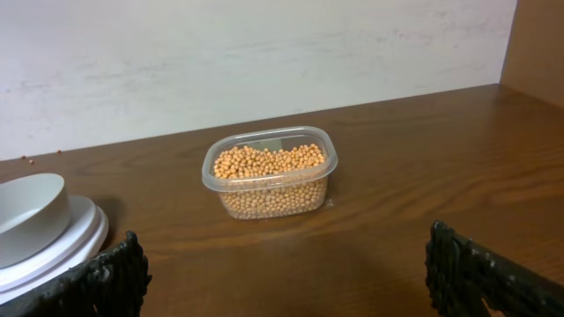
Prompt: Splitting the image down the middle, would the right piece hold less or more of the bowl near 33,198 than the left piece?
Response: less

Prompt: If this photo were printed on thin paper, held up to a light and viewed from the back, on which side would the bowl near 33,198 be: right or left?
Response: right

